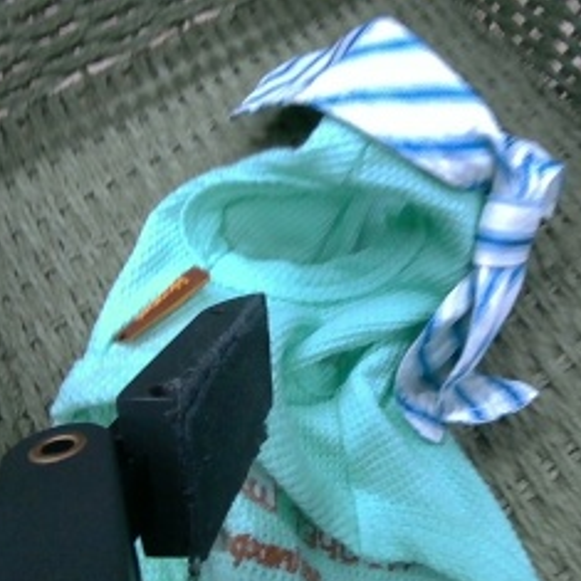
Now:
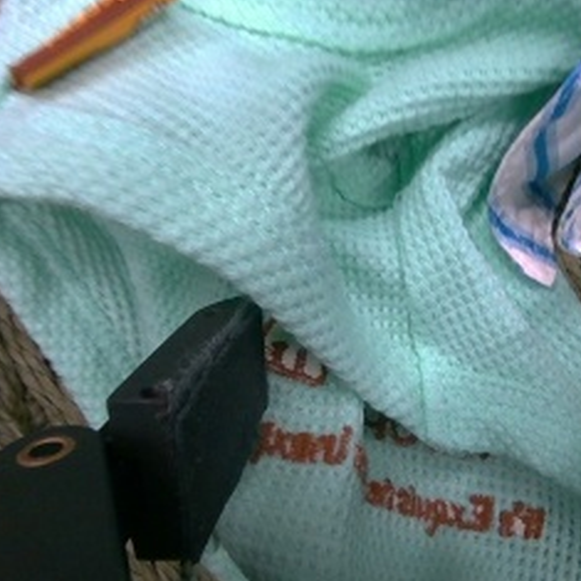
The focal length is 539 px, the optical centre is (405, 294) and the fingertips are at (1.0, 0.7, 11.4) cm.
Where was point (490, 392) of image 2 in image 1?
[402, 517]
